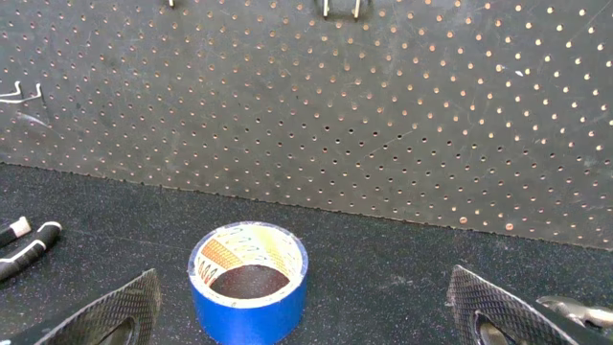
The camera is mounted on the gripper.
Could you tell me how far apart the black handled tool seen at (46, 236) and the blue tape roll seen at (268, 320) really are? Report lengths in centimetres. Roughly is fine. The distance from the black handled tool seen at (46, 236) to the blue tape roll seen at (268, 320) is 25 centimetres.
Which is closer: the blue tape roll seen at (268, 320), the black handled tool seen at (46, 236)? Between the blue tape roll seen at (268, 320) and the black handled tool seen at (46, 236), the one more in the foreground is the blue tape roll.
